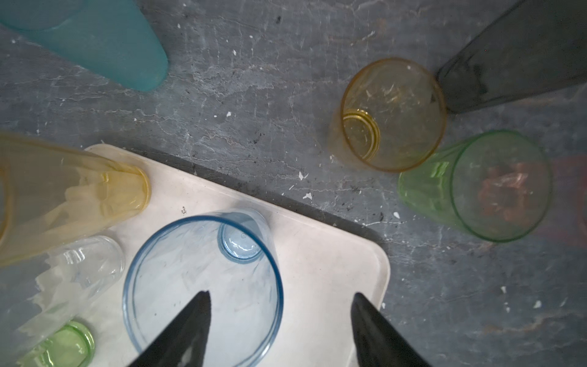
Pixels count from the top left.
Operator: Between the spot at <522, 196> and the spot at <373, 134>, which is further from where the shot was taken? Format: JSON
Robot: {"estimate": "spot at <373, 134>"}
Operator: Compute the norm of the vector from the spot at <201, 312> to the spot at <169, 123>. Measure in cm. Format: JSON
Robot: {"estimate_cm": 22.2}
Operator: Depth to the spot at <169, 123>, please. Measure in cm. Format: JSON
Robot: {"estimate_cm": 24.6}
